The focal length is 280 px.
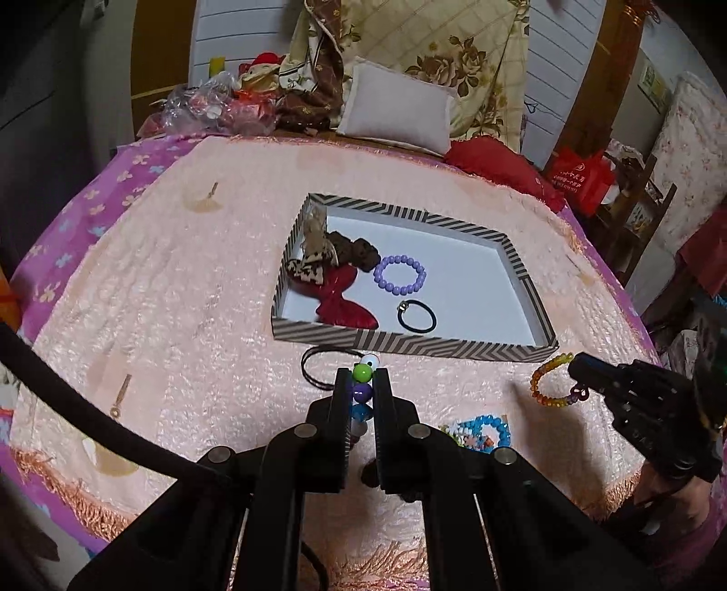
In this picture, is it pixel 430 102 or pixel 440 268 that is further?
pixel 430 102

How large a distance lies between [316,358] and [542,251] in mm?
525

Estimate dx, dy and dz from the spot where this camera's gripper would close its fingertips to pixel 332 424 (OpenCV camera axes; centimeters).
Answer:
(-1.0, 0.3, -4.8)

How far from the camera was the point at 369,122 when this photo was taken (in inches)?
31.24

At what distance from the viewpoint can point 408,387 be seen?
0.839ft

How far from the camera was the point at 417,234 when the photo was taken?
414mm

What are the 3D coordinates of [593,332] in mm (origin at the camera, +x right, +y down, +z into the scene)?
(413, 49, 375)

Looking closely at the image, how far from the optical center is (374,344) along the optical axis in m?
0.261

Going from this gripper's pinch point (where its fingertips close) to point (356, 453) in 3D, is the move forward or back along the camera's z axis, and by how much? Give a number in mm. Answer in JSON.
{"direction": "forward", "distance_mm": 77}

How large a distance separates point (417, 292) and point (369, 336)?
4.44 inches

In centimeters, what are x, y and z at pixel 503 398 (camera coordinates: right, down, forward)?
(15.1, 10.1, 26.4)

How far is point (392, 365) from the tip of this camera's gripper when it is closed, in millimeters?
143

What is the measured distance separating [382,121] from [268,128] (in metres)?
0.375

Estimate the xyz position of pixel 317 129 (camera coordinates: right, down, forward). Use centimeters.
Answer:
(-15.3, -58.2, 78.8)

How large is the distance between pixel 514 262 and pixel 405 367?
0.867 ft

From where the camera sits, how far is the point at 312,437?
75 millimetres

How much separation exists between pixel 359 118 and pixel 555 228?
700mm

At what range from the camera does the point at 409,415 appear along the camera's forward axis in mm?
87

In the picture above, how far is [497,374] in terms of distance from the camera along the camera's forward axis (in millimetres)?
283

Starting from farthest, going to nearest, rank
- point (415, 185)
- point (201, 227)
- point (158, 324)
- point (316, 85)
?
1. point (316, 85)
2. point (415, 185)
3. point (201, 227)
4. point (158, 324)

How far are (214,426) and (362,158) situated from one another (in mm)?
601

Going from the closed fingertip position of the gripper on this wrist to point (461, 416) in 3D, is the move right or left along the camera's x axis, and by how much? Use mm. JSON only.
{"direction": "right", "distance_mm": 95}

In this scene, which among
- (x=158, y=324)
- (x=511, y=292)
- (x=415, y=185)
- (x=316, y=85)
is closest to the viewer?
(x=158, y=324)

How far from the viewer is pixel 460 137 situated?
3.107 feet

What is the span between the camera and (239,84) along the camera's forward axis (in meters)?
0.676

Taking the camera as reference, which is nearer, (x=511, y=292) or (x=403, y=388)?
(x=403, y=388)

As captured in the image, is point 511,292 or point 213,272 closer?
point 213,272
